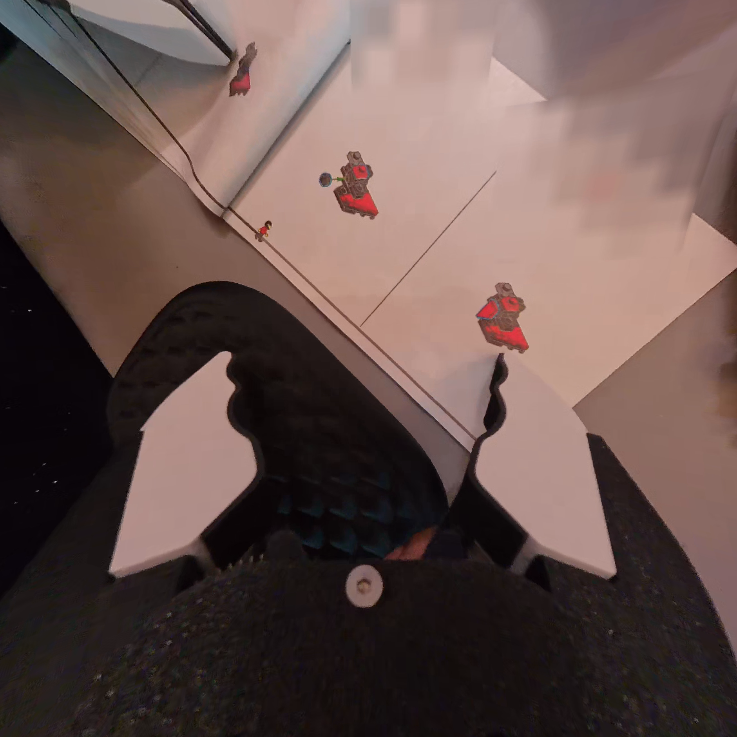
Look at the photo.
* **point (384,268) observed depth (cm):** 14.8
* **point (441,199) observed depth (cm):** 13.9
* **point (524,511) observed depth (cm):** 6.4
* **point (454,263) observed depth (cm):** 14.1
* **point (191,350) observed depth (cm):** 15.5
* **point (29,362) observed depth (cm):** 17.9
